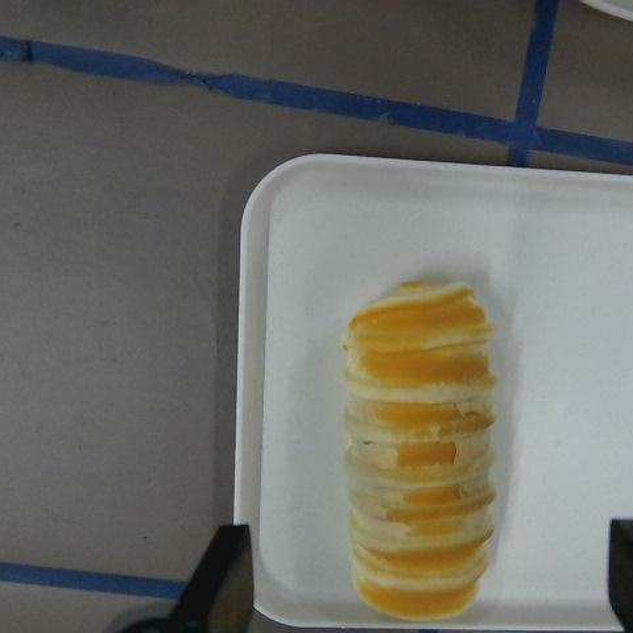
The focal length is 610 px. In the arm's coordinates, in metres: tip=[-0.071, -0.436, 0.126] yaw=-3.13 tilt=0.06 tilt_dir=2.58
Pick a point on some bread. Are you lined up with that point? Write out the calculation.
Bread: pixel (421, 379)
Spot straight below the gripper: (400, 433)
Offset right in the picture ≈ 0.008 m
Offset up in the picture ≈ 0.022 m
Picture right, in the arm's axes = (cos(yaw), sin(yaw)) = (cos(-3.13), sin(-3.13)) = (-1.000, -0.012)
Picture up, in the arm's axes = (-sin(yaw), cos(yaw)) = (0.012, -1.000)
Move = offset right · picture right + offset up · picture up = 0.008 · (-1.000, -0.012) + 0.022 · (0.012, -1.000) = (-0.008, -0.022) m
Target = tip + move = (-0.071, -0.436) + (-0.008, -0.022) = (-0.079, -0.458) m
Length of the move = √((-0.008)² + (-0.022)²) = 0.023 m
Lined up (within 0.02 m)? 0.023 ≥ 0.02, so no
